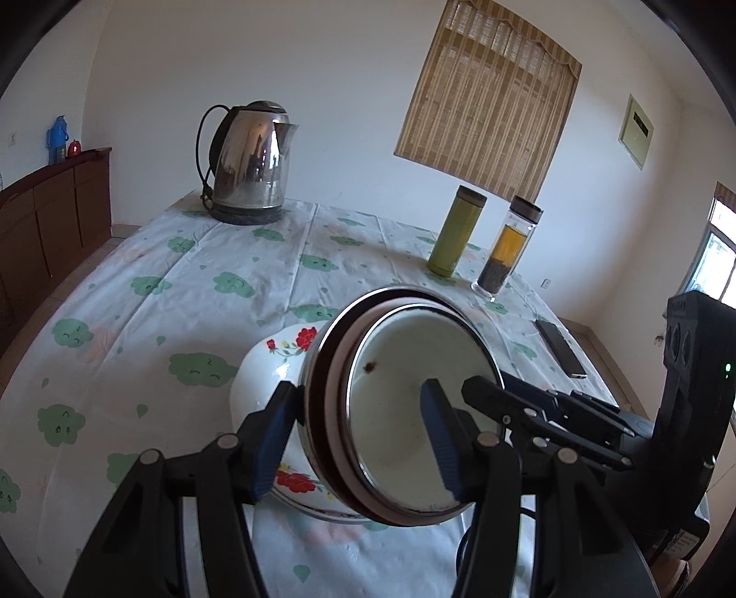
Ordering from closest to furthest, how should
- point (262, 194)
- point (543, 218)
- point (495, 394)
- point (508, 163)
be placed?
point (495, 394) → point (262, 194) → point (508, 163) → point (543, 218)

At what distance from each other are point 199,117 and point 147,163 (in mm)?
527

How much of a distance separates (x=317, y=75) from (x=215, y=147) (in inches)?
49.88

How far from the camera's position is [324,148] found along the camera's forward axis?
150.4 centimetres

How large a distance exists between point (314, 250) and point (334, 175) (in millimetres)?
1371

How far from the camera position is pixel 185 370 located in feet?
0.733

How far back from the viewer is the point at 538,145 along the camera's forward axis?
1.478 metres

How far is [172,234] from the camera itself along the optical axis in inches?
15.76

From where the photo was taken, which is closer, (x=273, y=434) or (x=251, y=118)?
(x=273, y=434)

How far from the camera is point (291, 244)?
0.475 meters

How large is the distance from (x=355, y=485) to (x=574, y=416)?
13.8 centimetres

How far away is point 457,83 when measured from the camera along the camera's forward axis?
4.169ft

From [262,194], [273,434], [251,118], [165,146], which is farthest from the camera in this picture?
[165,146]

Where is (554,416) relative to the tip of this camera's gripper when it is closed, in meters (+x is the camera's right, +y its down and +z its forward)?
(0.118, 0.027, 0.001)

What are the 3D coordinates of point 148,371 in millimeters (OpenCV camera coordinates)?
(-198, 53, 205)

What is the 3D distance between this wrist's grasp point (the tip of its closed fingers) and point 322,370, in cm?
2.9

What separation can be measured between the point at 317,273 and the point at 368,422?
1.004 feet

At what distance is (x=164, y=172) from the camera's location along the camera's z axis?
142.6 cm

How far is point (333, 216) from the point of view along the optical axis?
0.647 meters

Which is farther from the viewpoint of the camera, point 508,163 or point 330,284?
point 508,163

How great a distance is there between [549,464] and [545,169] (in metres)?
2.344

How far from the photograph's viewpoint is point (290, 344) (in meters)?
0.242

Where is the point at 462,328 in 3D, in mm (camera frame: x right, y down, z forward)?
(60, 8, 158)

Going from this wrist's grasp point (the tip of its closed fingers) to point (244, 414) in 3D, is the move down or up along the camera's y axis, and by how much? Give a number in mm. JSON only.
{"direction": "down", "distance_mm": 33}

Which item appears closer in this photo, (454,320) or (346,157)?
(454,320)

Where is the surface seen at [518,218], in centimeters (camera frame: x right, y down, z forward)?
(29.4, -17.9, 44.1)

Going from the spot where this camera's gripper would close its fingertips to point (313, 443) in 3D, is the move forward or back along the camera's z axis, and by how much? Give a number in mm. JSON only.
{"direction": "back", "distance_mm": 33}
